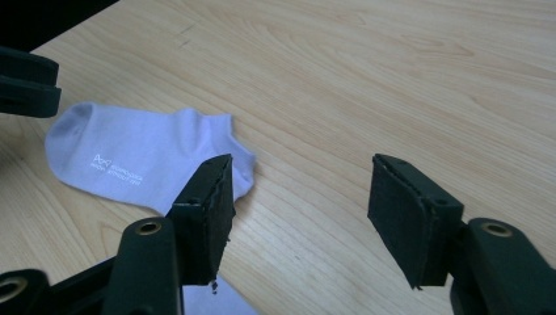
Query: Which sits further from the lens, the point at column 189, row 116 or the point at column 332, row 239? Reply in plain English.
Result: The point at column 189, row 116 is the farther one.
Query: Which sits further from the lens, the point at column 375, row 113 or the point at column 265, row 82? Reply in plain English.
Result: The point at column 265, row 82 is the farther one.
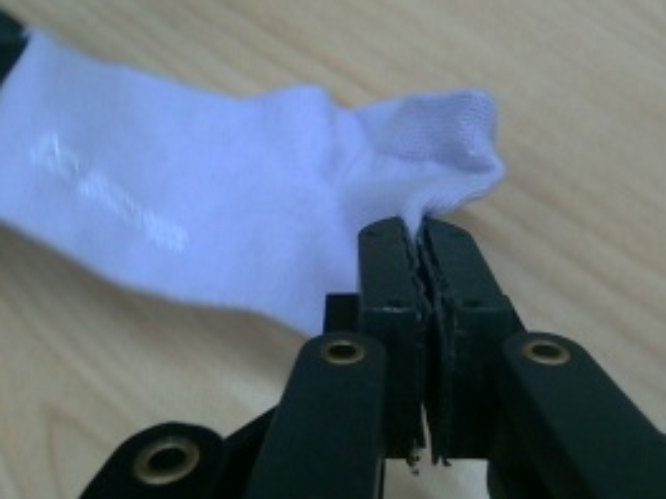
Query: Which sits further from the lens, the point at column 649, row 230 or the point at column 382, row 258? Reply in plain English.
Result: The point at column 649, row 230 is the farther one.
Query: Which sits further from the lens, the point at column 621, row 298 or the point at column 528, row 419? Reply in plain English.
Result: The point at column 621, row 298 is the farther one.
